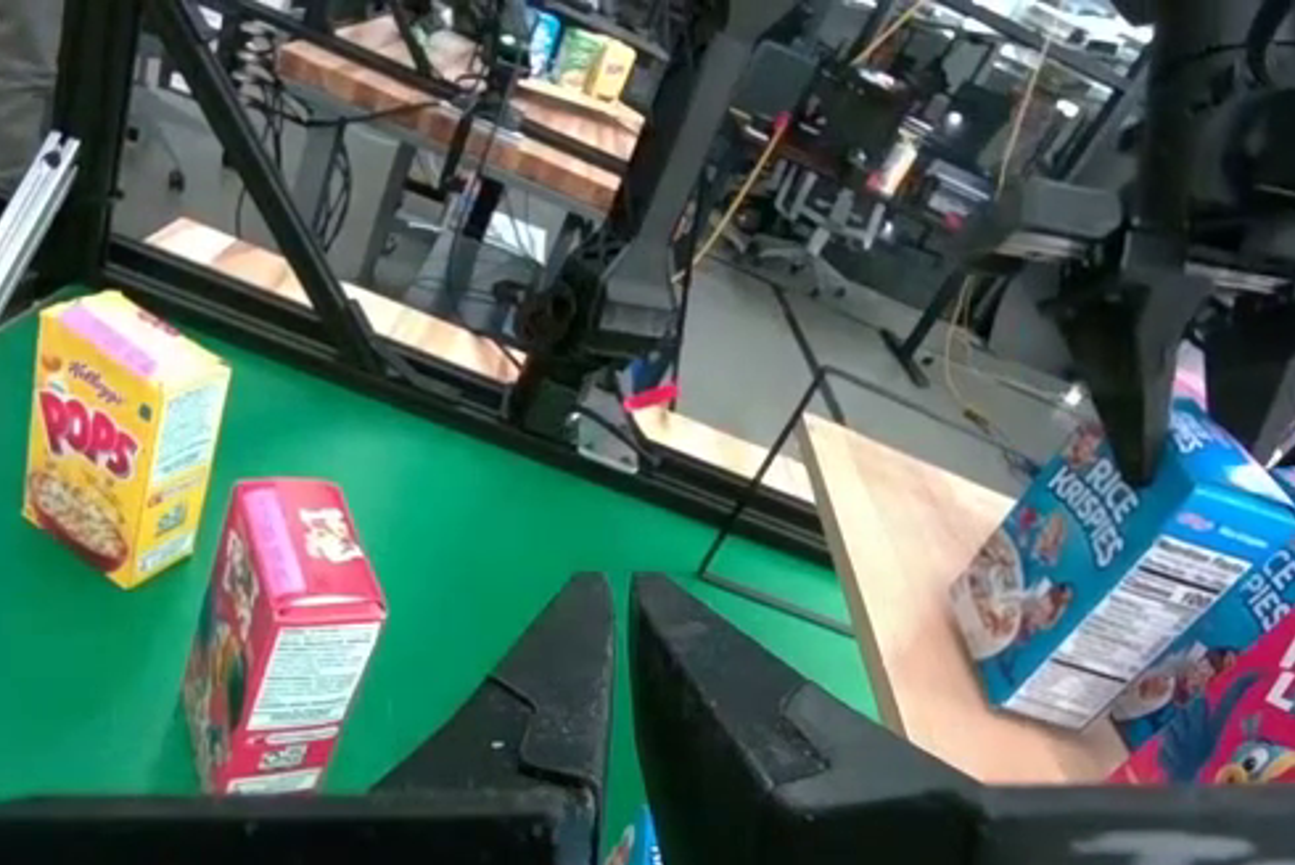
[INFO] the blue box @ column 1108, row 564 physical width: 80 mm
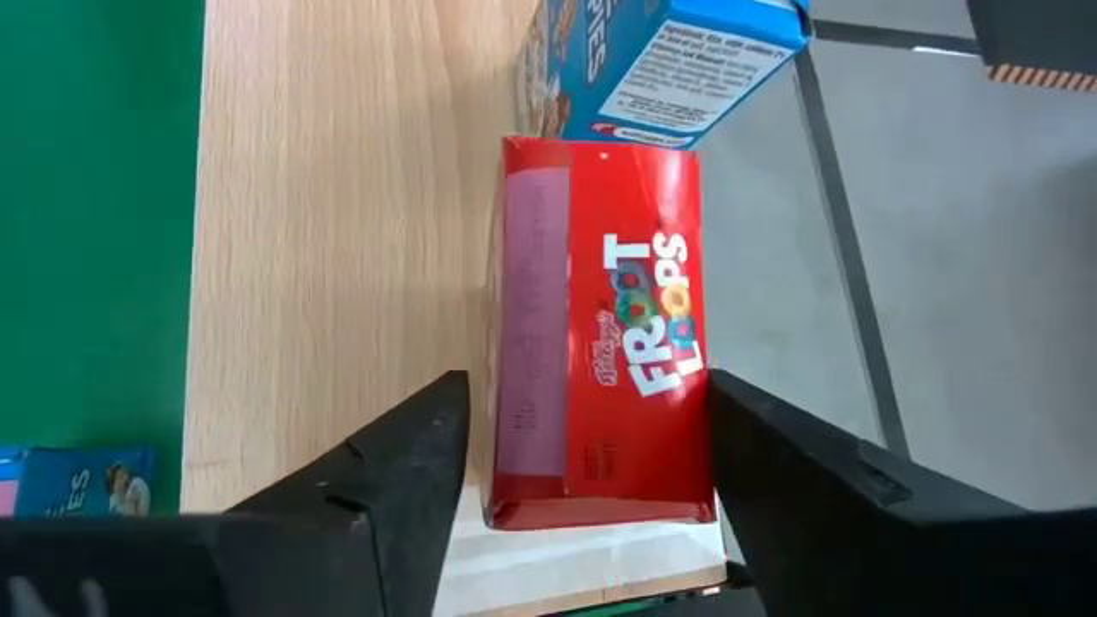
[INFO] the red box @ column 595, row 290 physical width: 37 mm
